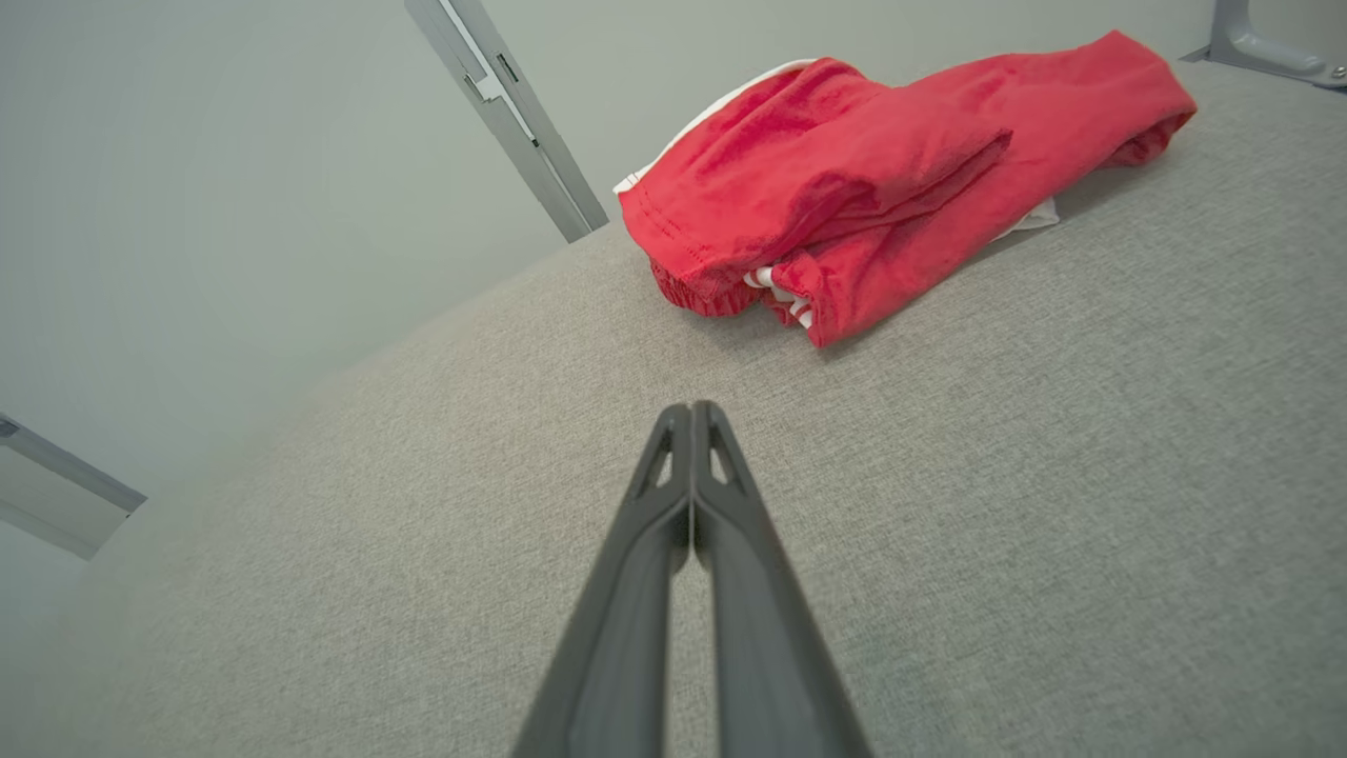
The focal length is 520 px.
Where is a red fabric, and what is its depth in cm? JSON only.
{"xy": [848, 180], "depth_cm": 19.7}
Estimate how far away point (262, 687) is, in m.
0.244
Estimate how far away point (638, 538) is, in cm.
7.2
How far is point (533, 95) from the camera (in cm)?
67.4
